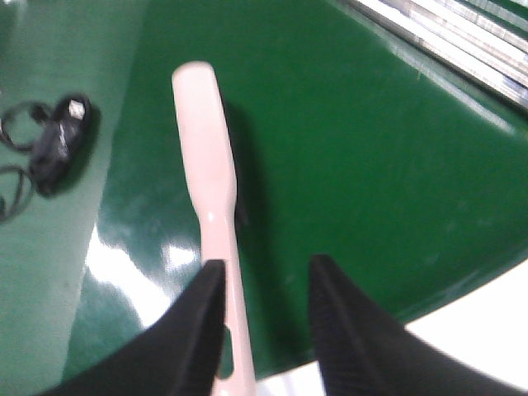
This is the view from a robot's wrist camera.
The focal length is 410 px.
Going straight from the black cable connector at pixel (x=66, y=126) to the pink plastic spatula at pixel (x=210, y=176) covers 17.1 cm.
